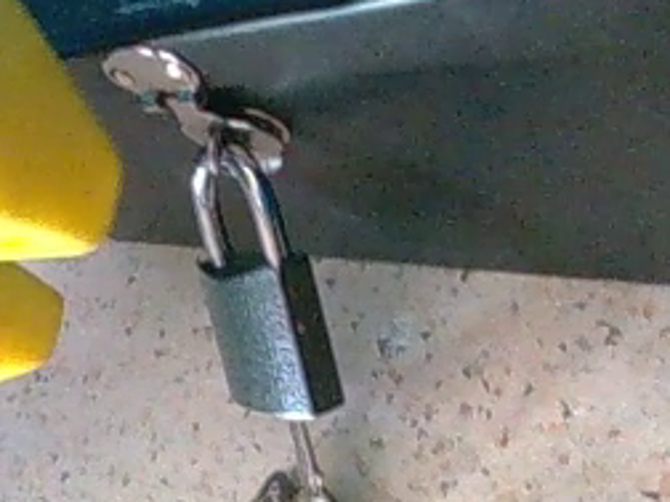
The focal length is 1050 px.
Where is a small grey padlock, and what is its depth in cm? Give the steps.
Pixel: (267, 306)
Edges: (224, 142), (293, 418)
Span in pixels = √((293 − 224)² + (418 − 142)²) = 284 px
Real span ≈ 5.1 cm
Distance from the camera = focal length × real span ÷ span in pixels = 1050 × 5.1 ÷ 284 = 18.9 cm
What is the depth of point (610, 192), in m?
0.16
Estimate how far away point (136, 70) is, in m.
0.18
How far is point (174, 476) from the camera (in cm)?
24.1
